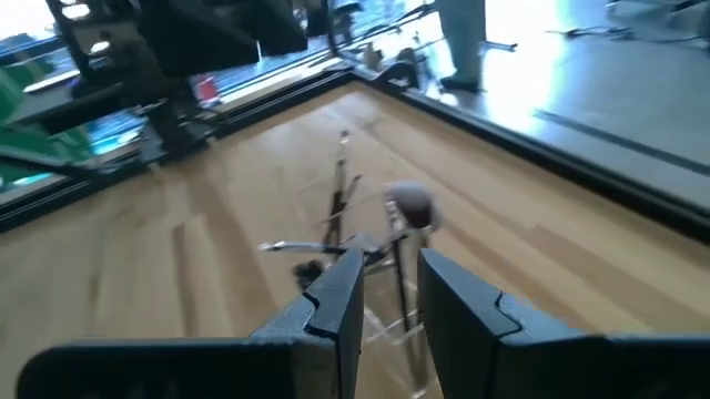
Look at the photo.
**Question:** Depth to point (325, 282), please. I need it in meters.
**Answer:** roughly 0.080m

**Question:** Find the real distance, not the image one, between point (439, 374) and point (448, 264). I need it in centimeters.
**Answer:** roughly 2.6cm

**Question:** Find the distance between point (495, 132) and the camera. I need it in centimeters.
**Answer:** roughly 45.7cm

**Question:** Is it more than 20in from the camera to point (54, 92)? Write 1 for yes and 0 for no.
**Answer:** 1

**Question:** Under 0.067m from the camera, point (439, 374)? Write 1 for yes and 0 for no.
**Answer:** 0

